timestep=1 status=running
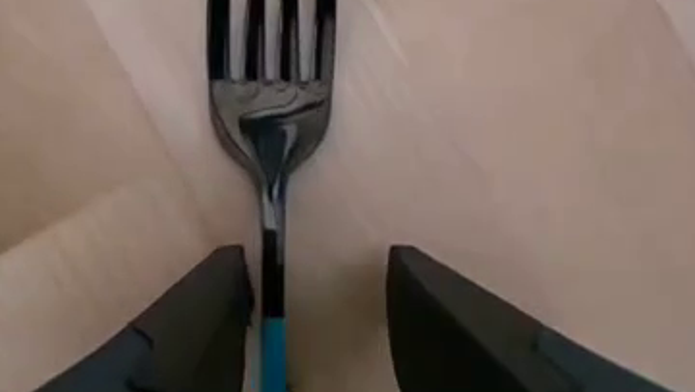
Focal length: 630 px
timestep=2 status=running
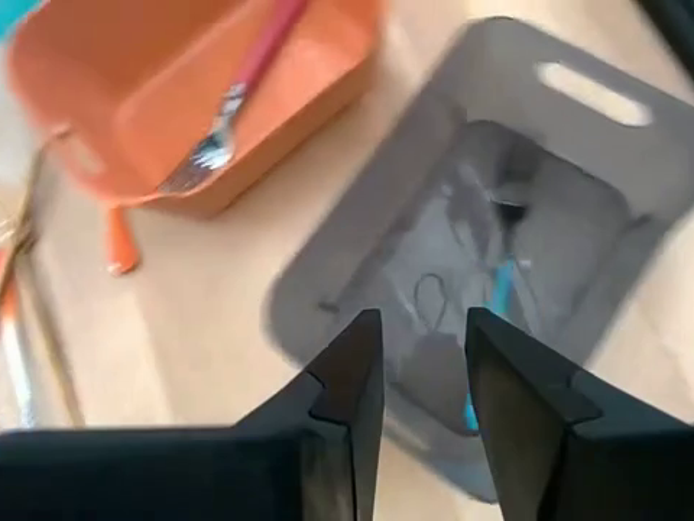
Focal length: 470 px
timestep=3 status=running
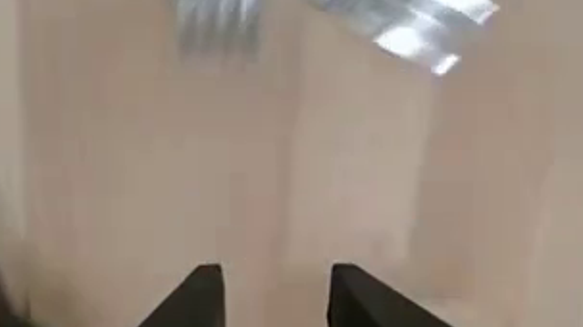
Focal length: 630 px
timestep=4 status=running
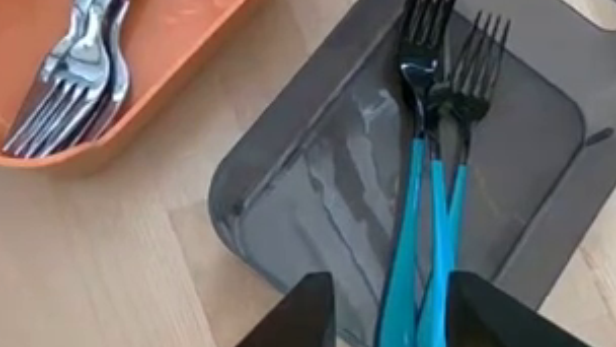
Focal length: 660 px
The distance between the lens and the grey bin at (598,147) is 33.8 cm.
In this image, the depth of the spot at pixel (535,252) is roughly 32.5 cm.
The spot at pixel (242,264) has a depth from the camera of 31.3 cm.
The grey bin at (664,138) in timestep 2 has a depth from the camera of 23.0 cm.
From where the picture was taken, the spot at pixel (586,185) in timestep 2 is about 28.2 cm away.
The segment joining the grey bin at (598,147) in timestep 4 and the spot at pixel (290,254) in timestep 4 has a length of 16.8 cm.
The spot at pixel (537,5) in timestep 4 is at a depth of 32.1 cm.
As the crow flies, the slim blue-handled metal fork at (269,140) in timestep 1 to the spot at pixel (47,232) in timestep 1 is 4.3 cm.
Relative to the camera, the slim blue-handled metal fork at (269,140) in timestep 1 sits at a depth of 10.8 cm.
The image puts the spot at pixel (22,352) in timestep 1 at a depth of 10.3 cm.
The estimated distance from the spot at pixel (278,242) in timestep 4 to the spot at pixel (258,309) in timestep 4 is 3.3 cm.
